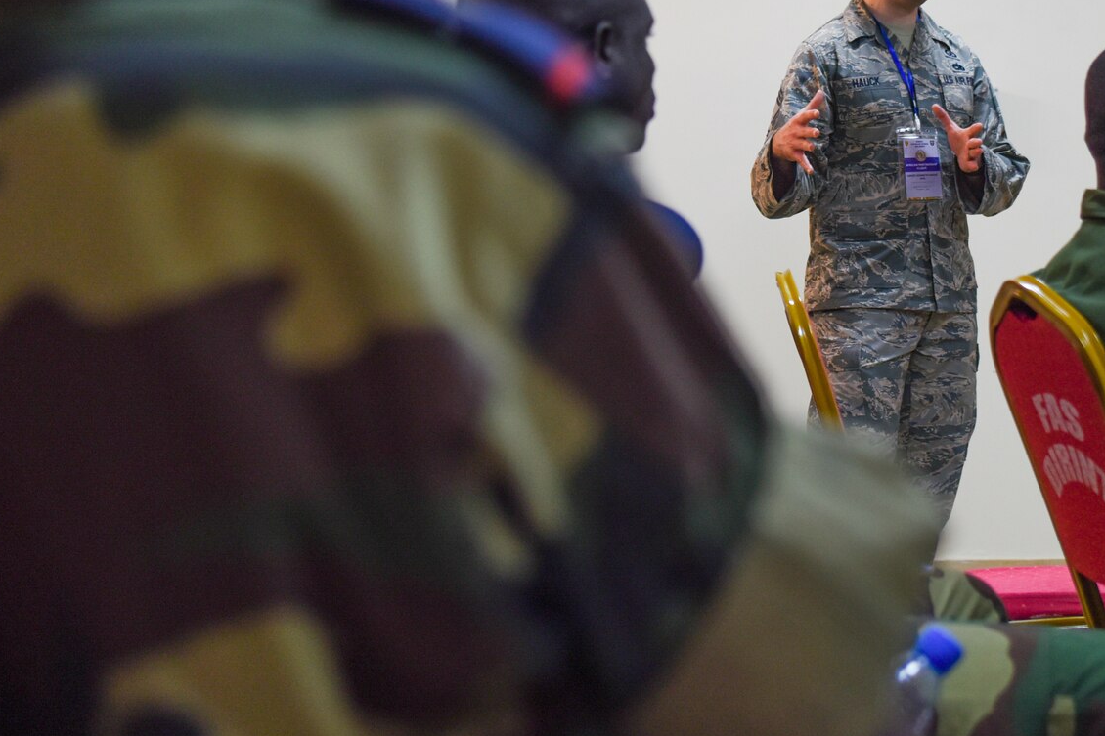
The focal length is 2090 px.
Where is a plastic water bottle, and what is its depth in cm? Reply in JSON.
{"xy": [926, 676], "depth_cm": 208.0}
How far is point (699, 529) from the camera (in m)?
1.589
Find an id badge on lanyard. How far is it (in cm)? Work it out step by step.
Position in the image: (914, 137)
Endpoints: (879, 20), (930, 199)
Size in pixels = sqrt((930 - 879)**2 + (199 - 20)**2) = 186 px
Actual size ~ 40.3 cm
Depth = focal length * actual size / size in pixels = 2090 * 40.3 / 186 = 452.8 cm
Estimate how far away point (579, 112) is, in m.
1.618
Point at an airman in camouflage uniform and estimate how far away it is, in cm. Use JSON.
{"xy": [881, 231], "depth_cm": 451.8}
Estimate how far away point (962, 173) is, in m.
4.585
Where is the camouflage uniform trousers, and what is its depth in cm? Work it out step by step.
Position in the image: (906, 387)
Endpoints: (860, 309), (953, 504)
Size in pixels = sqrt((953 - 860)**2 + (504 - 309)**2) = 216 px
Actual size ~ 47.1 cm
Depth = focal length * actual size / size in pixels = 2090 * 47.1 / 216 = 455.7 cm
